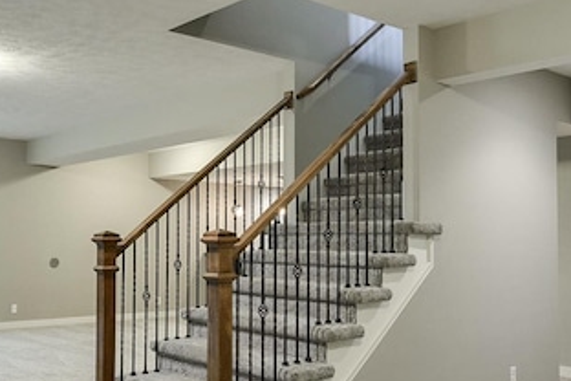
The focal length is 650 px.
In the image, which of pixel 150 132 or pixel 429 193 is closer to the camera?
pixel 429 193

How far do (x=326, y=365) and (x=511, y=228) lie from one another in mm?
2153

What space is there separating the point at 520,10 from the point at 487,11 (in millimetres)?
178

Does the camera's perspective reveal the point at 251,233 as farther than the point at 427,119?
No

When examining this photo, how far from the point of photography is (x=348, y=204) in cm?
480

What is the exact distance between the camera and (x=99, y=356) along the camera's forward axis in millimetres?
3744

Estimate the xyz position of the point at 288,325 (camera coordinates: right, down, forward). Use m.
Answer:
(0.01, 0.77, 3.71)

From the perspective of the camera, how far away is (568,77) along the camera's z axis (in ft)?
18.5

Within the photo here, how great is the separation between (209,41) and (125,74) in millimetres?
1138

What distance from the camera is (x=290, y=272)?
4.43 meters

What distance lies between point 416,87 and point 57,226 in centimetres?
653

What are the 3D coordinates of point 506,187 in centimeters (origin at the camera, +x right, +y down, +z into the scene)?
(156, 0, 488)

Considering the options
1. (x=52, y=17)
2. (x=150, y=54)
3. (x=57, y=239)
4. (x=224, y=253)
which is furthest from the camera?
(x=57, y=239)

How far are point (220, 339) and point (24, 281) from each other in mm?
6763

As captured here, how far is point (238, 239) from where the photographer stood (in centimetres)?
309

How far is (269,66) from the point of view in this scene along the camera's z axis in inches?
213

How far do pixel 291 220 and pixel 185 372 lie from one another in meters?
1.90

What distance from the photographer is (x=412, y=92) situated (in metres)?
4.27

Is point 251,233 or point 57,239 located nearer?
point 251,233

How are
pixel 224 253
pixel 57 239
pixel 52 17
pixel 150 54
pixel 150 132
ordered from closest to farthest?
pixel 224 253 → pixel 52 17 → pixel 150 54 → pixel 150 132 → pixel 57 239

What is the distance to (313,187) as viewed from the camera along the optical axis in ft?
17.4

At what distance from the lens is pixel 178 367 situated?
384 centimetres

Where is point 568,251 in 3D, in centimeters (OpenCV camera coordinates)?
(252, 57, 614)
